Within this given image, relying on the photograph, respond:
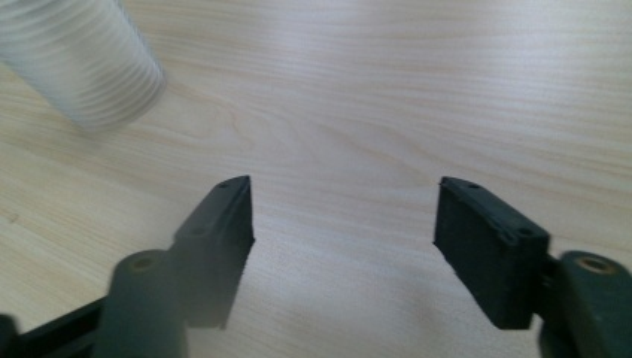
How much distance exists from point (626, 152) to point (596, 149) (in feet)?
0.038

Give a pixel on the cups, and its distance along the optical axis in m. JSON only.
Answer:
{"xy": [81, 63], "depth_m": 0.173}

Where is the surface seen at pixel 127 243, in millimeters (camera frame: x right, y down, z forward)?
(-93, 32, 159)

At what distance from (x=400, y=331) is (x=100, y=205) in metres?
0.163

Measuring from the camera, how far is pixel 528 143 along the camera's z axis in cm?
15.9

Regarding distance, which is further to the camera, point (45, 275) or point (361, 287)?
point (45, 275)

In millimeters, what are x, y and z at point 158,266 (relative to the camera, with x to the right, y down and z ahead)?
(-32, 18, 65)

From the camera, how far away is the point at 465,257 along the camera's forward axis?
0.278ft

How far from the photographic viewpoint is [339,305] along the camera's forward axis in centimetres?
13.0

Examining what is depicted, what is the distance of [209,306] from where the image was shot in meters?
0.073

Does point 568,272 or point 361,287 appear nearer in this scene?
point 568,272

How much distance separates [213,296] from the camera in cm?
7.2

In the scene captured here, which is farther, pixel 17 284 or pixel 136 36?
pixel 136 36

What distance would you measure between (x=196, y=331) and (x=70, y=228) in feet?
0.316

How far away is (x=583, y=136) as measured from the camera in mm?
157

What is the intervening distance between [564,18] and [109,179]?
0.296m

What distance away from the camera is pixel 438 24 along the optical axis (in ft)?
0.722

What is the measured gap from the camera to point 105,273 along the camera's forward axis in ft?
0.497
